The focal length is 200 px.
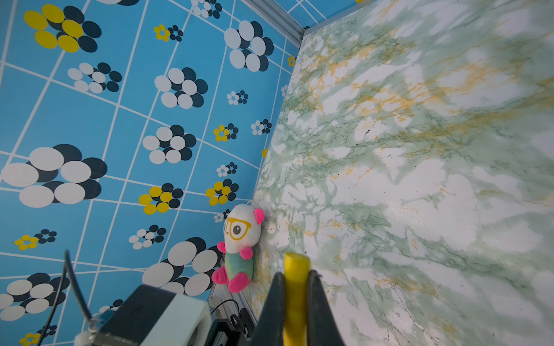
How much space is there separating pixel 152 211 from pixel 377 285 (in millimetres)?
542

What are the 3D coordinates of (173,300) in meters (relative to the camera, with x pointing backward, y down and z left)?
(-0.119, 0.069, 0.060)

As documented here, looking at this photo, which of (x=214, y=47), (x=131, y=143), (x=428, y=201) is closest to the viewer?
(x=428, y=201)

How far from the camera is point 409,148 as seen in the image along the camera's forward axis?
0.894ft

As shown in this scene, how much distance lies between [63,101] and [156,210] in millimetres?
281

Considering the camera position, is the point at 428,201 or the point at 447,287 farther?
the point at 428,201

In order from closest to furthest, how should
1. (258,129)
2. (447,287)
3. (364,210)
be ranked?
(447,287)
(364,210)
(258,129)

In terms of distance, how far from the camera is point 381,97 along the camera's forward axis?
1.068ft

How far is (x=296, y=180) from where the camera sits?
45.6cm

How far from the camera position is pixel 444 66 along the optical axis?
25.8 cm

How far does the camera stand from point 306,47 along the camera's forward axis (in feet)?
1.806

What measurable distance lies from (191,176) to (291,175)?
0.950ft

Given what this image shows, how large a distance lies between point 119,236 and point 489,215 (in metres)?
0.700

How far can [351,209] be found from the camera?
32.7 cm

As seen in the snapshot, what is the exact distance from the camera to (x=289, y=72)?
63.8 centimetres

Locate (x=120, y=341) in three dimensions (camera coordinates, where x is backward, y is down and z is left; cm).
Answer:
(-10.1, 7.6, 7.6)

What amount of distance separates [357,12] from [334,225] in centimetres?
42.2

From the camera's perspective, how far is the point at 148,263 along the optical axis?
22.27 inches

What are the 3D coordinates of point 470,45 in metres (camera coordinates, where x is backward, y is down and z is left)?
(-0.239, -0.154, -0.249)

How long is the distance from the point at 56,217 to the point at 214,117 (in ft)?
1.286

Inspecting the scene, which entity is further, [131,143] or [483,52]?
[131,143]

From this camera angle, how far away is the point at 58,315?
48.3 cm

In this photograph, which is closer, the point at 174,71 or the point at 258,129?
the point at 174,71
